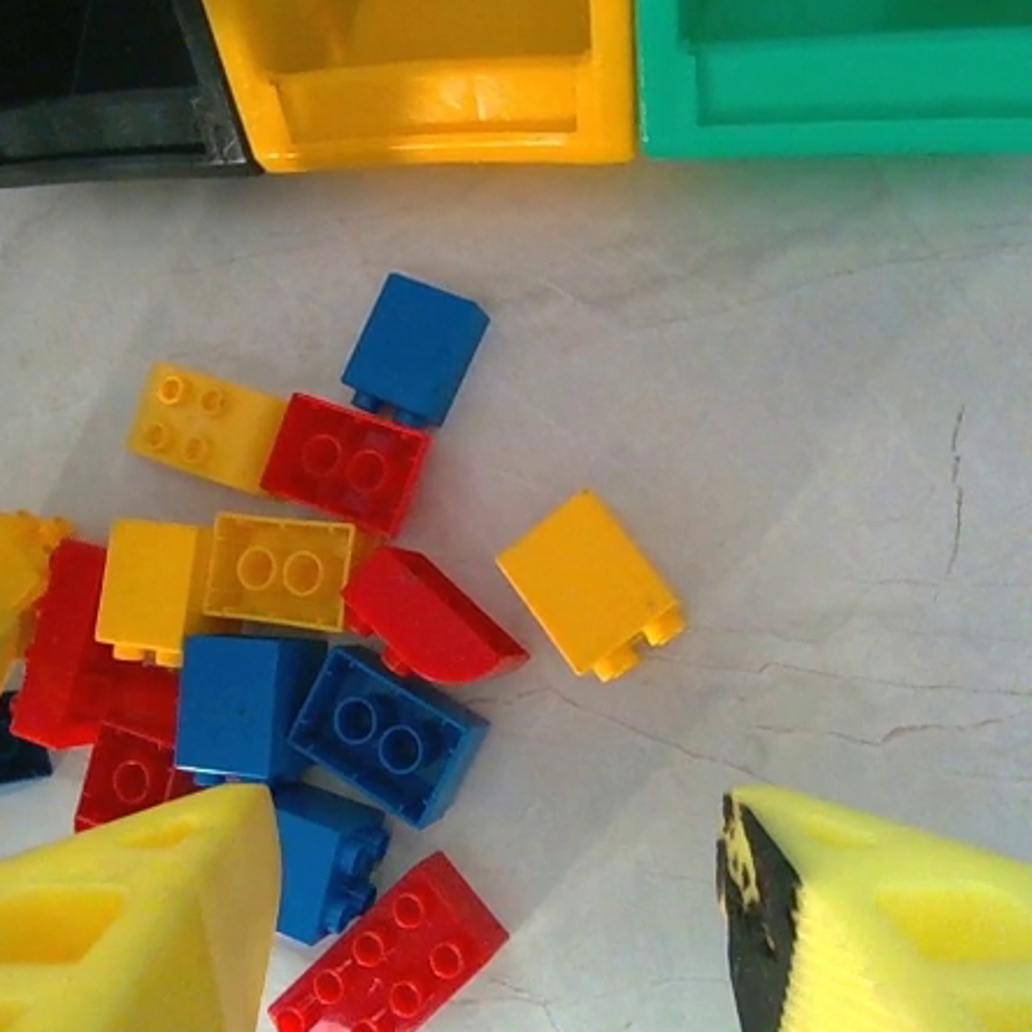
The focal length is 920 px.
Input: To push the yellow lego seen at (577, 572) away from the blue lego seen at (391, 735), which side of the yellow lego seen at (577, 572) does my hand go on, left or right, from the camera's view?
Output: left
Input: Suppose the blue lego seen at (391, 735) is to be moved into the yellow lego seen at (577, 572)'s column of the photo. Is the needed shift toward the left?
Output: no
